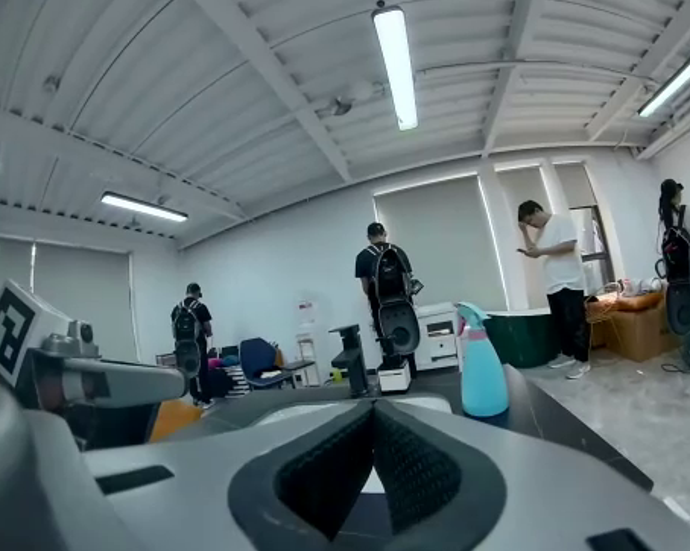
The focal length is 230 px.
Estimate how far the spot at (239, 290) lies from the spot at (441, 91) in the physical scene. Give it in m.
approx. 4.07 metres
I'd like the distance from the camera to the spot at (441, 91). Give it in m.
approx. 1.87 metres
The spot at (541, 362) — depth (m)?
approx. 1.82 metres
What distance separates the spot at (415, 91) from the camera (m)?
approx. 1.88 metres
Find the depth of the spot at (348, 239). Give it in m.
approx. 3.34 metres
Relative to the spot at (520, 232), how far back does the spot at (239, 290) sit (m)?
approx. 1.36 metres
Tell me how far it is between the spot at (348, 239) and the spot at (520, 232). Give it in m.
approx. 2.42 metres
